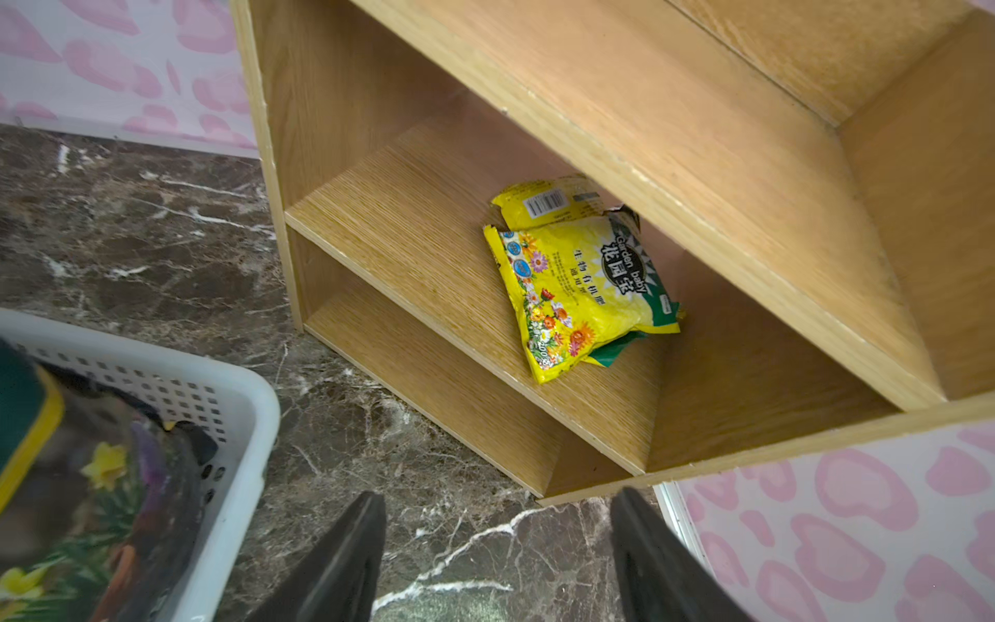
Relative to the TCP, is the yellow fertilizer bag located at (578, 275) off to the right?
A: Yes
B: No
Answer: A
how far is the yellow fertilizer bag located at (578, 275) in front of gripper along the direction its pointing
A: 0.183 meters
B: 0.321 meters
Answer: A
